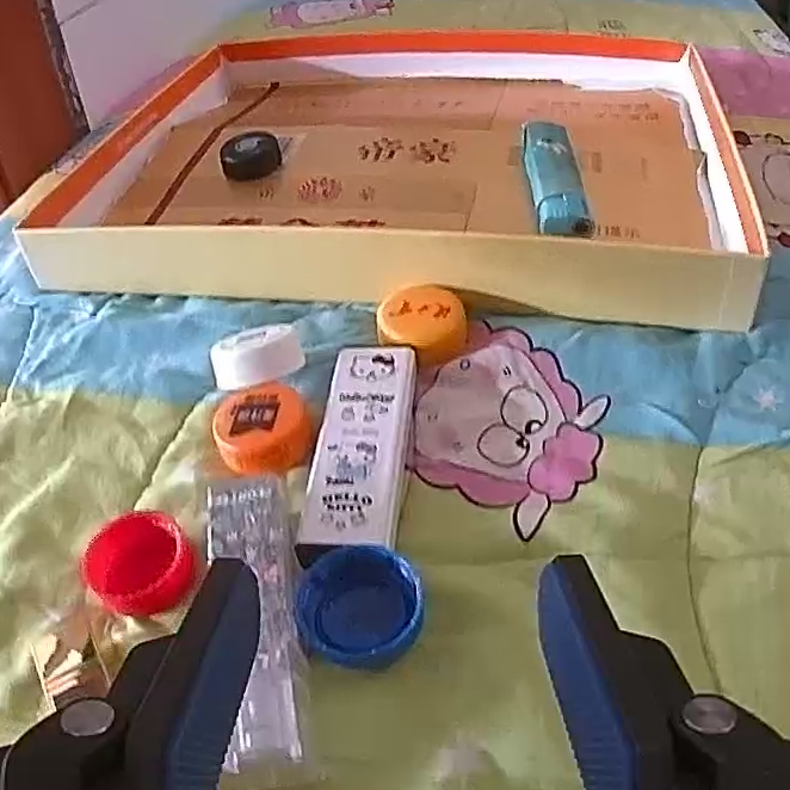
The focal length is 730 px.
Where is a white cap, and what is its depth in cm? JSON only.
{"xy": [254, 358], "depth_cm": 22.9}
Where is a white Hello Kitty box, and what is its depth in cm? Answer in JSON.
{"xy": [362, 448], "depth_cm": 20.8}
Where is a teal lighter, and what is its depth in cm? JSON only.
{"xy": [556, 176], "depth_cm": 30.0}
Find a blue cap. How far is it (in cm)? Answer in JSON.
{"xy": [356, 605], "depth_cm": 17.8}
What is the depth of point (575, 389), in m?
0.23
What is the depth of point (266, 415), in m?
0.22
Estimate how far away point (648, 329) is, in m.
0.25
